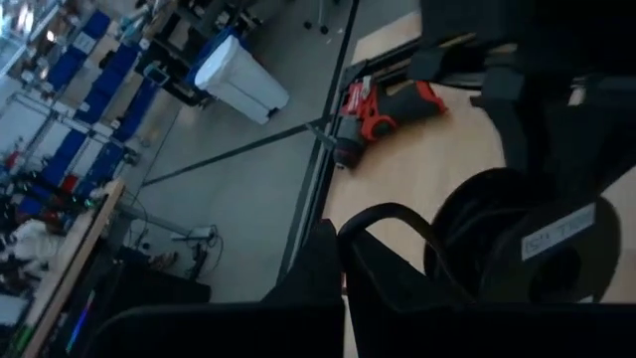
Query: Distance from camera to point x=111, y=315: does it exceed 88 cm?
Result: yes
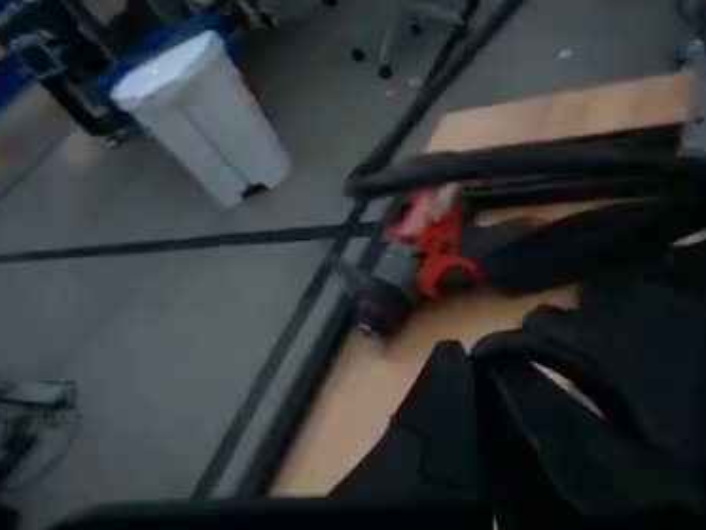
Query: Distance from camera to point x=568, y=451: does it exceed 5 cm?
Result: yes
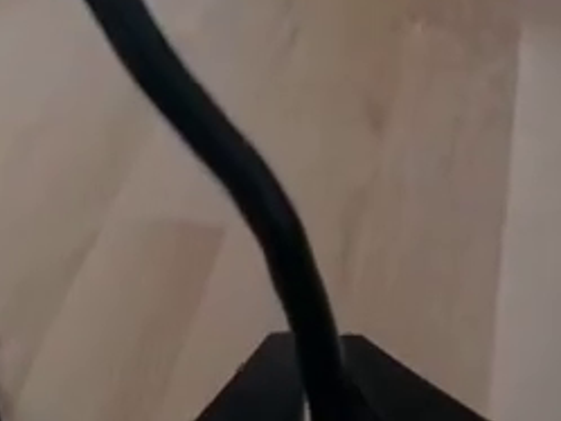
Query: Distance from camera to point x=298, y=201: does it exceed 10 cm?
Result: yes
